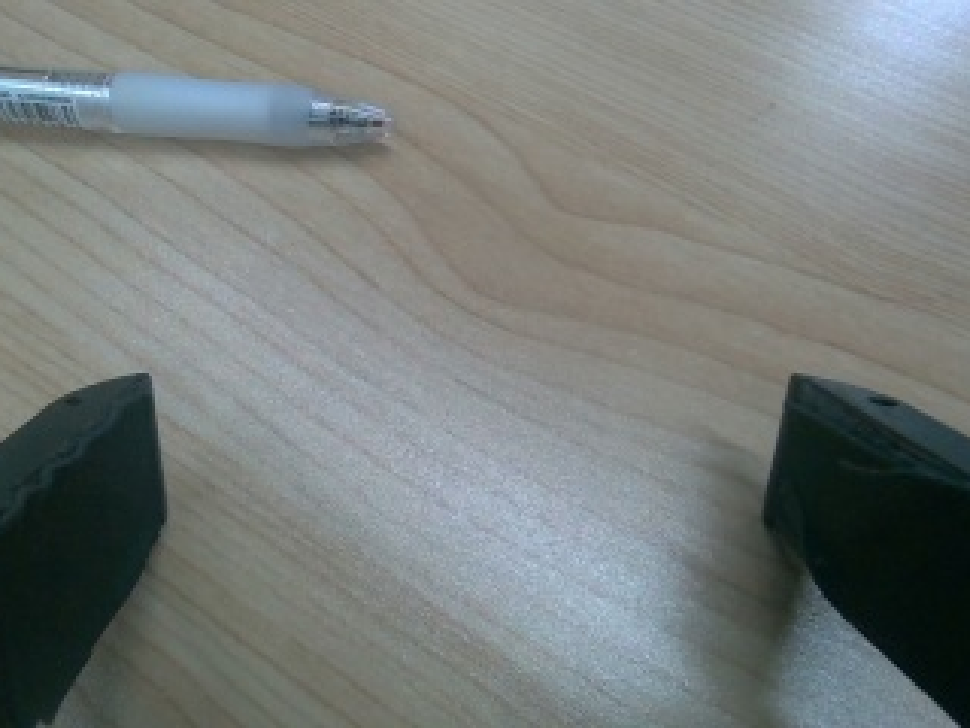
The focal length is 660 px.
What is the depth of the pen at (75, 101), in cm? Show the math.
Physical size ≈ 1.1 cm
Edges: (73, 129), (78, 72)
Size in pixels = √((78 − 73)² + (129 − 72)²) = 57 px
Distance from the camera = focal length × physical size / size in pixels = 660 × 1.1 / 57 = 12.7 cm
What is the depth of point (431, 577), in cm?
9.4
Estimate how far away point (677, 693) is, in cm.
8.7
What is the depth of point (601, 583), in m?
0.094
